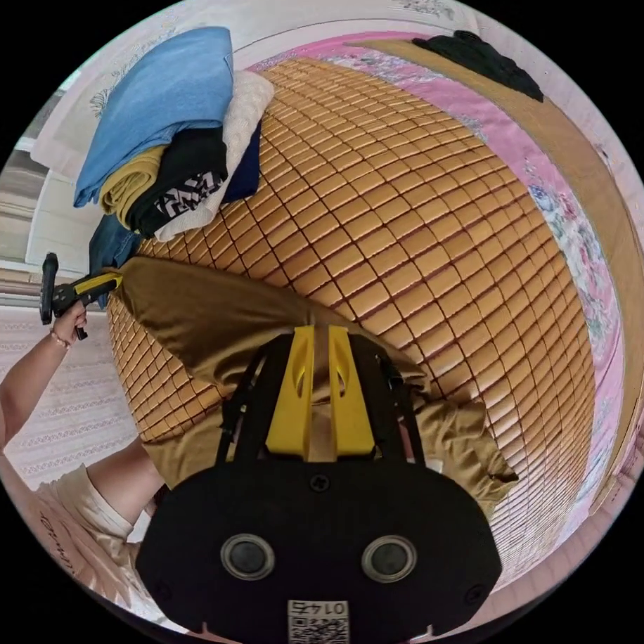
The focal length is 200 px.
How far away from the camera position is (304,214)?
20.4 centimetres

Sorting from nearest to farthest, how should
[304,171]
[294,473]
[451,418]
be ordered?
1. [294,473]
2. [451,418]
3. [304,171]

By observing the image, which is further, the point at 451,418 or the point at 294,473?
the point at 451,418

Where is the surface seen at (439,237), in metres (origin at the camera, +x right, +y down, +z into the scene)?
(0.122, -0.089, 0.175)

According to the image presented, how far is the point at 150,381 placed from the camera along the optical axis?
26.5 centimetres

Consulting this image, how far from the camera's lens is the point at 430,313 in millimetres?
178

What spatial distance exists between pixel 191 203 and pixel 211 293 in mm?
113

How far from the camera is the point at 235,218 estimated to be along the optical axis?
0.735 feet

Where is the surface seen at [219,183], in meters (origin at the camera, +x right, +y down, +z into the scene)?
(-0.111, -0.151, 0.165)

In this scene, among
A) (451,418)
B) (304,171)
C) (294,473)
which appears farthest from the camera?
(304,171)

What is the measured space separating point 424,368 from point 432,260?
10.9cm

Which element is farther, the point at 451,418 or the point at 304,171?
the point at 304,171

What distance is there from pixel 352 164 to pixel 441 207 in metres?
0.117

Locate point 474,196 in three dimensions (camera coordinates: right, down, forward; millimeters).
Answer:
(182, -151, 164)

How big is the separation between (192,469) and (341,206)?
18.46 inches

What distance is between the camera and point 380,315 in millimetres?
187

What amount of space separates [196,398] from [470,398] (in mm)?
346

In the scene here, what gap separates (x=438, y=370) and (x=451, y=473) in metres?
0.131

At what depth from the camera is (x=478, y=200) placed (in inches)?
6.43

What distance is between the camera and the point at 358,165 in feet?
0.631

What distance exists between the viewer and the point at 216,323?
22.4 centimetres

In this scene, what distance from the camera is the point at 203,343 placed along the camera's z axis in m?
0.228
